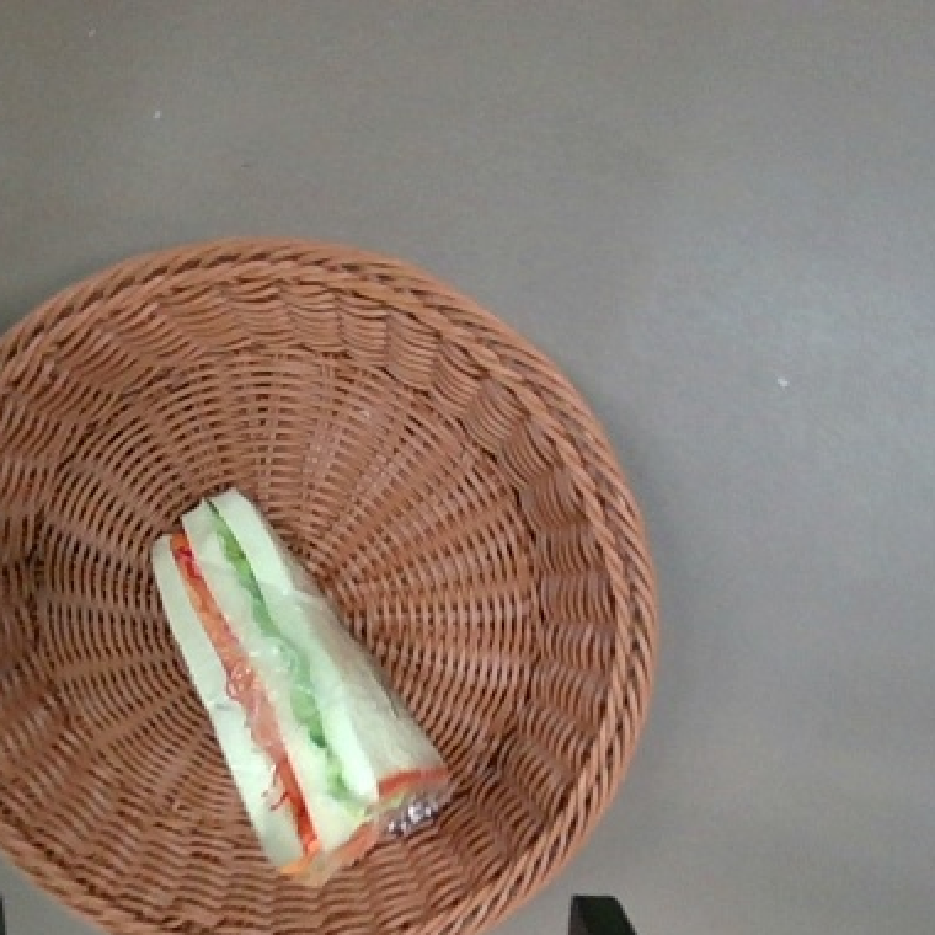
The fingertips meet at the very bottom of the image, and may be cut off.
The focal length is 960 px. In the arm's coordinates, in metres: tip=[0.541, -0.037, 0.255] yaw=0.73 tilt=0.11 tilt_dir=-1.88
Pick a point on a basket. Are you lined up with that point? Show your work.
Basket: pixel (557, 468)
Going straight down, the gripper lands at: (387, 603)
Gap right in the image ≈ 0.063 m
Gap up in the image ≈ 0.057 m
Image right, in the arm's axes = (cos(yaw), sin(yaw)) = (cos(0.73), sin(0.73)) = (0.745, 0.667)
Image up, in the arm's axes = (-sin(yaw), cos(yaw)) = (-0.667, 0.745)
Move = gap right · image right + gap up · image up = 0.063 · (0.745, 0.667) + 0.057 · (-0.667, 0.745) = (0.009, 0.084) m
New position = tip + move = (0.541, -0.037) + (0.009, 0.084) = (0.550, 0.047) m
Distance to move = √(0.009² + 0.084²) = 0.084 m
Lined up (within 0.02 m)? 0.084 ≥ 0.02, so no
